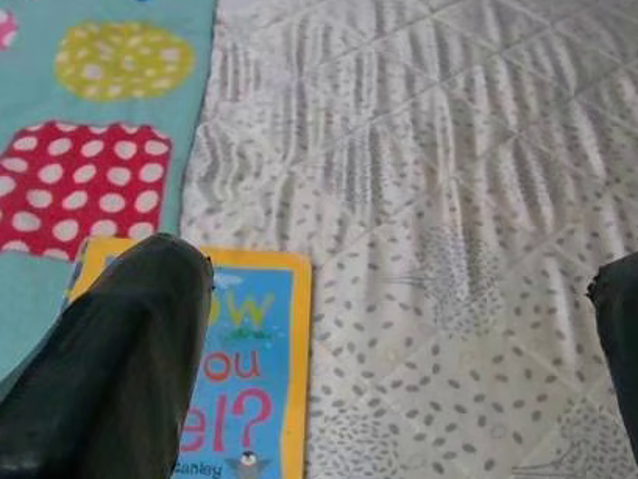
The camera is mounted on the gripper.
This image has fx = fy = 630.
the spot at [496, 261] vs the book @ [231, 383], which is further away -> the spot at [496, 261]
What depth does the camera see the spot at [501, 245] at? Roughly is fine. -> It's 510 millimetres away.
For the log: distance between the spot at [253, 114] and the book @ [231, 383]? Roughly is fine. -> That's roughly 278 millimetres.
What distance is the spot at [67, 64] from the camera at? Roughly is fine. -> The depth is 621 millimetres.
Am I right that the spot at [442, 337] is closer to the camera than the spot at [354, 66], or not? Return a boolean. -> true
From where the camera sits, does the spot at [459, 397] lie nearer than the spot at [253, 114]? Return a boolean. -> true
